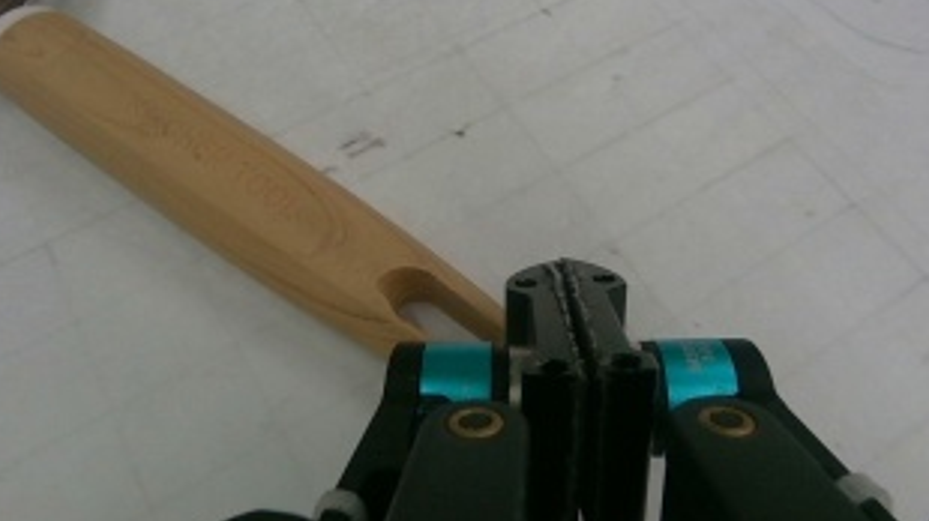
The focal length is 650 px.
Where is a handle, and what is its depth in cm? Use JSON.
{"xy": [202, 172], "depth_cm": 11.3}
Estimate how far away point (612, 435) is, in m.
0.068
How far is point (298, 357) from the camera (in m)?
0.118
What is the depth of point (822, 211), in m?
0.132
